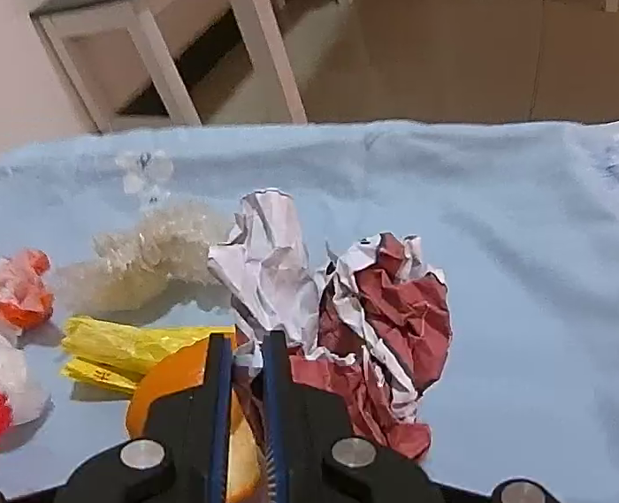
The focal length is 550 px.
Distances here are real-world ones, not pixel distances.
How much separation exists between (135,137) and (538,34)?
1.24m

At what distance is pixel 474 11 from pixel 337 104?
547 mm

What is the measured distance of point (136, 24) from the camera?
0.88 m

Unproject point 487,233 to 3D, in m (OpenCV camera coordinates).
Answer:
(0.087, -0.008, 0.256)

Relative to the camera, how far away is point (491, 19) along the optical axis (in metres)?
1.35

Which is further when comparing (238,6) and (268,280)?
(238,6)

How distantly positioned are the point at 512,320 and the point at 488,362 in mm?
23

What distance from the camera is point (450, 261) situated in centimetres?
25.4

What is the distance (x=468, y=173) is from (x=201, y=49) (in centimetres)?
137.3

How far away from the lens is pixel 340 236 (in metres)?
0.28

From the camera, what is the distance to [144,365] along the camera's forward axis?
9.32 inches

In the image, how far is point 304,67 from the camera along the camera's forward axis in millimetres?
1405

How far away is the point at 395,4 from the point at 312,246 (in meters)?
1.48

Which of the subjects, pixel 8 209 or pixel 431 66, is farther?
pixel 431 66

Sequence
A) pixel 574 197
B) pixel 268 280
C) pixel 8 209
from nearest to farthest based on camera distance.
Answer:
pixel 268 280 → pixel 574 197 → pixel 8 209

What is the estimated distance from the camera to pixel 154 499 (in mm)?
75

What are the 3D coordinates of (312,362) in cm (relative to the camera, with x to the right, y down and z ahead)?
(0.1, 2.7, 13.3)

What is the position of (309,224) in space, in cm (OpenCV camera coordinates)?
(0.0, -1.4, 29.3)

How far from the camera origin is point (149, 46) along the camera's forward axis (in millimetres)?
914

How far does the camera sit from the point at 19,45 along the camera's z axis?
95.6 centimetres

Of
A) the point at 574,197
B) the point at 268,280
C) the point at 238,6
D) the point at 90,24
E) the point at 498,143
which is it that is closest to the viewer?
the point at 268,280

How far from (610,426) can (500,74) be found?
1.16 m
